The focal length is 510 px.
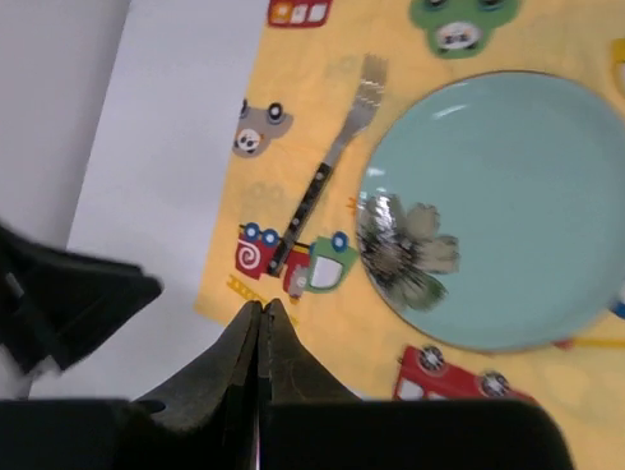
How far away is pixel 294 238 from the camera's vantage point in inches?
18.20

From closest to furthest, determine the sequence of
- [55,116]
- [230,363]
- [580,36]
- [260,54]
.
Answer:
1. [230,363]
2. [580,36]
3. [260,54]
4. [55,116]

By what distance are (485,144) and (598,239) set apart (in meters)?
0.10

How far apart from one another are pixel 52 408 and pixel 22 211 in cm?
70.6

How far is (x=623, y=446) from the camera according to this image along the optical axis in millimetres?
316

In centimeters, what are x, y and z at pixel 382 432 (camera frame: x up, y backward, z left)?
(-1.3, -3.2, -0.4)

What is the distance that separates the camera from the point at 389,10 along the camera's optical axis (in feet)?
1.44

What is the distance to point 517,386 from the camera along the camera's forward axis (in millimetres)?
351

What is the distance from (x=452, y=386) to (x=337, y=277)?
0.13m

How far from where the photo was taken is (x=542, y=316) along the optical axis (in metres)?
0.34

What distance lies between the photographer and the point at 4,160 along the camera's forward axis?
1.975 ft

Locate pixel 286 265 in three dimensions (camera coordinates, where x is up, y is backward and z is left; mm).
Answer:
(-28, -467, 25)

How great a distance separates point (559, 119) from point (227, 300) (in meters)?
0.33

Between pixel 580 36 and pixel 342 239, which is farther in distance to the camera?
pixel 342 239

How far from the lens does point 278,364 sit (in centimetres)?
9.4

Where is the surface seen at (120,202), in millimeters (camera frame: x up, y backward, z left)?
(40, -613, 239)

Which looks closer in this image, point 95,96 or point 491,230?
point 491,230

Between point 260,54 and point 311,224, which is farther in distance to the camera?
point 260,54

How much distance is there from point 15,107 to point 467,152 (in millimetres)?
533

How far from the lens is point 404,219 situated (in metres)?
0.40

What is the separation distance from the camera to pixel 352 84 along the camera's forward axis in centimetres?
45.1

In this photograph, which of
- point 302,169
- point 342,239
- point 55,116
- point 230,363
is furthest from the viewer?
point 55,116

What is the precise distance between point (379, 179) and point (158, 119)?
0.31m
